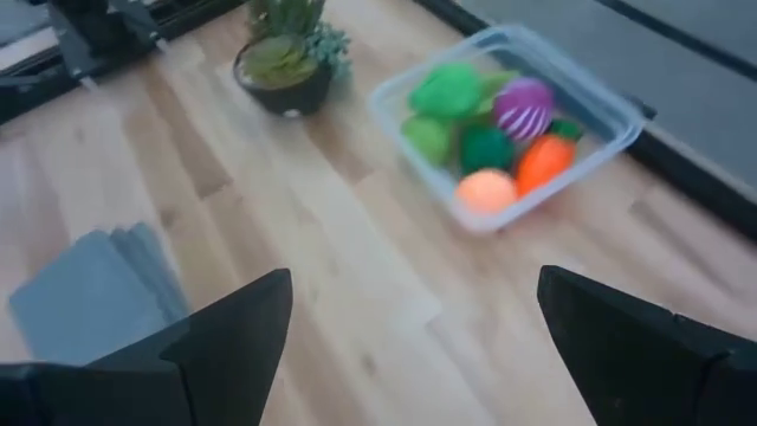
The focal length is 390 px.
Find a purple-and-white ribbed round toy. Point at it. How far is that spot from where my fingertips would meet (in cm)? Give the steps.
Where the fingertips would meet: pixel (417, 280), depth ≈ 10.9 cm
Purple-and-white ribbed round toy: pixel (524, 104), depth ≈ 31.5 cm
Forward = object depth − fingertip depth = 31.5 − 10.9 = 20.6 cm
Right of the fingertips ≈ 10.9 cm
Down from the fingertips ≈ -10.9 cm
Total distance = √(forward² + right² + down²) = √(20.6² + 10.9² + (-10.9)²) = 25.7 cm
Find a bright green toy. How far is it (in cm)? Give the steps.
Pixel: (445, 98)
Opposite edges: (413, 90), (481, 90)
Apparent size = 481 − 413 = 68 px
Actual size ≈ 6.1 cm
Depth = focal length × actual size ÷ apparent size = 390 × 6.1 ÷ 68 = 35.0 cm
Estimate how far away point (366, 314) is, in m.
0.316
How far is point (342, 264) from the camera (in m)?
0.340
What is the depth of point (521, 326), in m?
0.297
